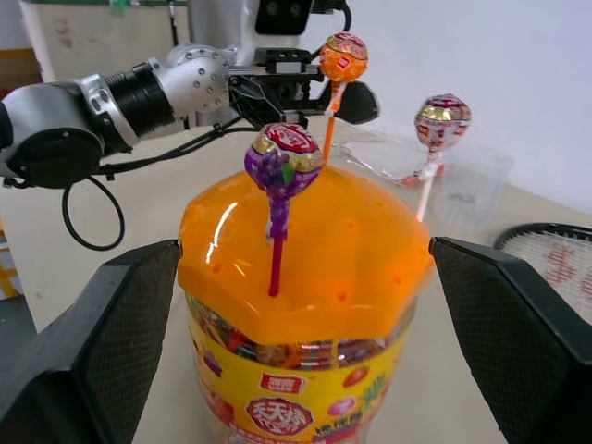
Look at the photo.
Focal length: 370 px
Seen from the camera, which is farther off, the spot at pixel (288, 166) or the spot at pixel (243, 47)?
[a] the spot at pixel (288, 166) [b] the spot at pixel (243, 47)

b

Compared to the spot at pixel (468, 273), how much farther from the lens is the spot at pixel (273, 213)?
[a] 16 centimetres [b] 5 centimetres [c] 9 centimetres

b

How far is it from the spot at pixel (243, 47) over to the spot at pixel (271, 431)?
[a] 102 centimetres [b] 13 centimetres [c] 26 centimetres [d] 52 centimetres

c

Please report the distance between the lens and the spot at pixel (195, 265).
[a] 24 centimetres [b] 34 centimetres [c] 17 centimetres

c

